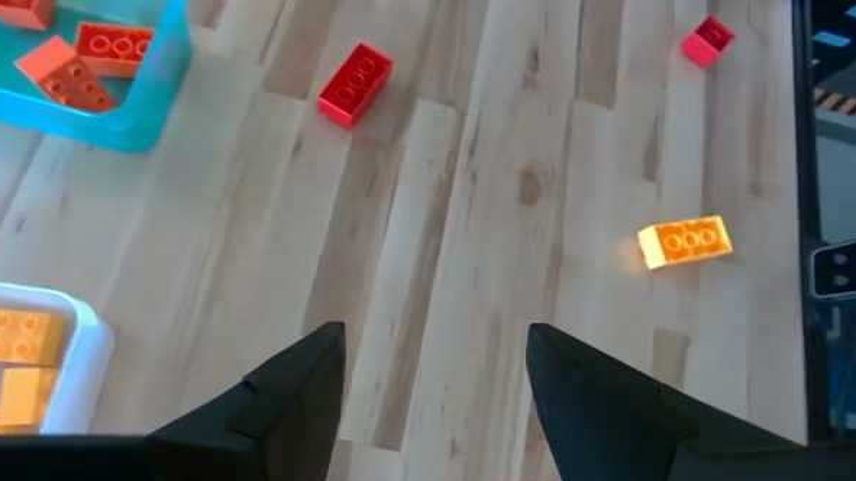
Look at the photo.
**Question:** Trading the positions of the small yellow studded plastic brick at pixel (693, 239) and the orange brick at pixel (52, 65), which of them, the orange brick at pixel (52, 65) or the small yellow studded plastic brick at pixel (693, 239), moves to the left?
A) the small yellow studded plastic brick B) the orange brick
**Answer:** A)

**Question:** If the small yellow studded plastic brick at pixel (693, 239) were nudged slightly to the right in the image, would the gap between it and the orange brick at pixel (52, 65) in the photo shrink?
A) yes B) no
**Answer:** B)

